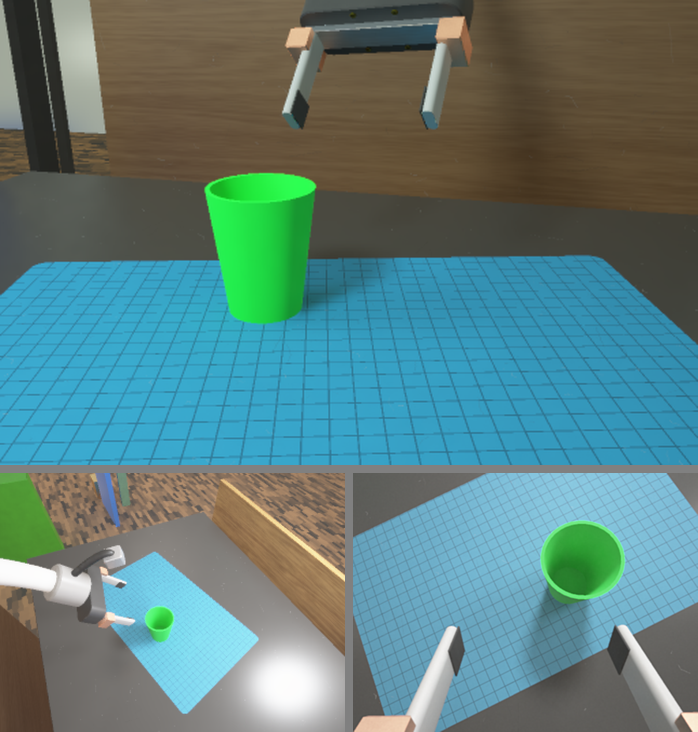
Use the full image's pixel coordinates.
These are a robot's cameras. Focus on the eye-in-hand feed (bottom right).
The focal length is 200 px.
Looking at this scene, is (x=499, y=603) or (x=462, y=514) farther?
(x=462, y=514)

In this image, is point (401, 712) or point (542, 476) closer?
point (401, 712)

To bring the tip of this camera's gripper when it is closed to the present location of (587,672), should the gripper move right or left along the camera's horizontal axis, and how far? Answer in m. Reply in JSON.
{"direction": "right", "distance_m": 0.069}

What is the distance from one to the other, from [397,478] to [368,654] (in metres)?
0.270

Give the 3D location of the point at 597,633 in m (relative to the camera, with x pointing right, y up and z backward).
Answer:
(0.092, -0.039, -0.260)

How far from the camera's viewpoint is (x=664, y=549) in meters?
0.273

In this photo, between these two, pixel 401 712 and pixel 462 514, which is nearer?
pixel 401 712

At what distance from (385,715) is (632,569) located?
1.217 ft

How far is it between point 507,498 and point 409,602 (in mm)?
205

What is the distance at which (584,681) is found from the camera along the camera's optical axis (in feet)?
0.823

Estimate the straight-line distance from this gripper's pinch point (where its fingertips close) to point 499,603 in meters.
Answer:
0.146

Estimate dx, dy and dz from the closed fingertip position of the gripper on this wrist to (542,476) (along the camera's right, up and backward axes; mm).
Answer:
(17, 212, -168)

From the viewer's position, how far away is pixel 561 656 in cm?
25.8

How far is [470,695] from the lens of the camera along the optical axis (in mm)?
257

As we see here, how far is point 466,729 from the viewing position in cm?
25.0

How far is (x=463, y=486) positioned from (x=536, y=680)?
0.301 m

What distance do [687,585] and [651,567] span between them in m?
0.050

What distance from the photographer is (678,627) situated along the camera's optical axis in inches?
10.03

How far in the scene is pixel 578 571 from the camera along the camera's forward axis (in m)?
0.272

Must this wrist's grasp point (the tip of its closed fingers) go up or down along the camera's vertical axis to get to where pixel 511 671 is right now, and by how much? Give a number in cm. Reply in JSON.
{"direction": "down", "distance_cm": 6.3}

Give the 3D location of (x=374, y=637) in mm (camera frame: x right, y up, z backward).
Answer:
(-206, -48, -279)

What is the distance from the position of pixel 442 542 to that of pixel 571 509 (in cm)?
19.1

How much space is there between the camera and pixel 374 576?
0.968 feet

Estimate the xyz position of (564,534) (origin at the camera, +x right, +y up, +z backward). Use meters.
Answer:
(0.039, 0.067, -0.203)

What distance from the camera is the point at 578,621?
0.867 ft
